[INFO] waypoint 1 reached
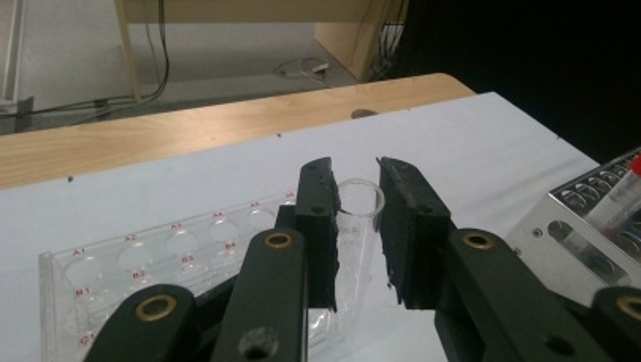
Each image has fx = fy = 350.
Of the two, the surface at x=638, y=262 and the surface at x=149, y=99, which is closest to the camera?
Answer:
The nearer to the camera, of the surface at x=638, y=262 and the surface at x=149, y=99, is the surface at x=638, y=262.
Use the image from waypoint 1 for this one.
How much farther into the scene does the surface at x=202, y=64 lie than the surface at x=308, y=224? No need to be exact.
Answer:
The difference in camera distance, the surface at x=202, y=64 minus the surface at x=308, y=224, is 1.7 m.
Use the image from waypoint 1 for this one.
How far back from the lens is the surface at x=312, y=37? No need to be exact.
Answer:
The depth of the surface at x=312, y=37 is 2.3 m.
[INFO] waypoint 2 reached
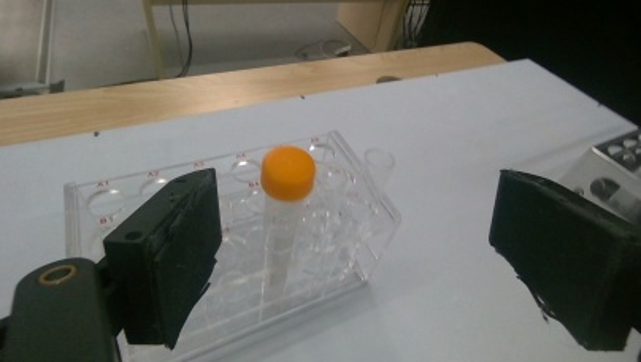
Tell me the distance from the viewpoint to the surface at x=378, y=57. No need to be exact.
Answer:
The surface at x=378, y=57 appears at a camera distance of 0.5 m.
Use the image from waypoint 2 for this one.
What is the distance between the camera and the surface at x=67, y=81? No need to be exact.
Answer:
The photo places the surface at x=67, y=81 at a depth of 1.4 m.
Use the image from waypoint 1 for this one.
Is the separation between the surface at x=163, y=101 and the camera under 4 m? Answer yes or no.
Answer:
Yes
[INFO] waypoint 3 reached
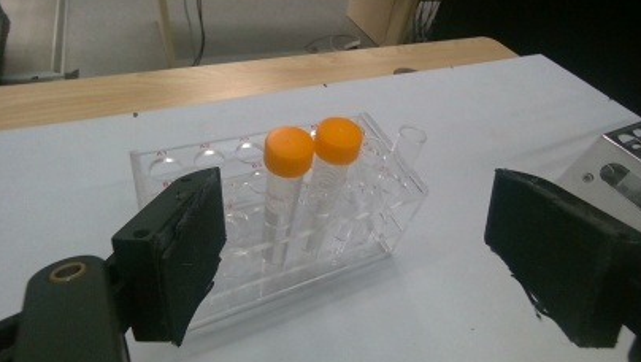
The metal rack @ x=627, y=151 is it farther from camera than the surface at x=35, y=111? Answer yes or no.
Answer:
No
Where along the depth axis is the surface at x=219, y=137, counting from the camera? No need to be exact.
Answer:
Along the camera's viewing axis, the surface at x=219, y=137 is 0.3 m out.
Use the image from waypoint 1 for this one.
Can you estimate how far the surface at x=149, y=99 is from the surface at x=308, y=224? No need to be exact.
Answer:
The real-world distance between the surface at x=308, y=224 and the surface at x=149, y=99 is approximately 1.7 m.
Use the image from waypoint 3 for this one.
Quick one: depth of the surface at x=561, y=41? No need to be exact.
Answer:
The surface at x=561, y=41 has a depth from the camera of 1.0 m.
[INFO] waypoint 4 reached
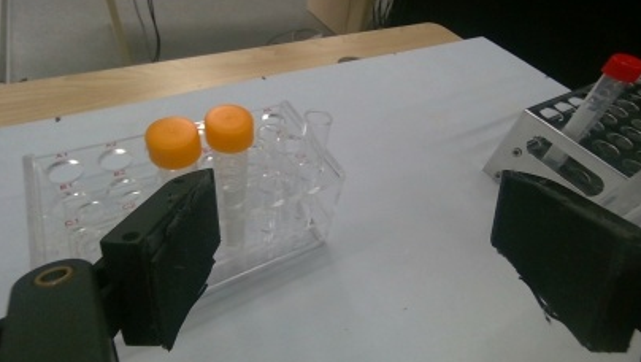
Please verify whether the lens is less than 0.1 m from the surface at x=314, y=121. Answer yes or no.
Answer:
No
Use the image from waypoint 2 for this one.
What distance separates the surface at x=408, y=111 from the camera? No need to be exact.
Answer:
The estimated depth of the surface at x=408, y=111 from the camera is 0.4 m.
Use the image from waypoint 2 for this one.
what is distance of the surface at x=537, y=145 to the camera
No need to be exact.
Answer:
The depth of the surface at x=537, y=145 is 0.4 m.
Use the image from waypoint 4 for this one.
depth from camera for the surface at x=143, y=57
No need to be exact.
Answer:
The depth at the surface at x=143, y=57 is 1.6 m.
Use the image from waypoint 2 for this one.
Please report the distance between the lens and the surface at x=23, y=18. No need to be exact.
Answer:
Relative to the camera, the surface at x=23, y=18 sits at a depth of 1.7 m.
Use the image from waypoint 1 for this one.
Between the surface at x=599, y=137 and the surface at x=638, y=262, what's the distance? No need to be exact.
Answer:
distance from the surface at x=599, y=137 to the surface at x=638, y=262 is roughly 0.8 m
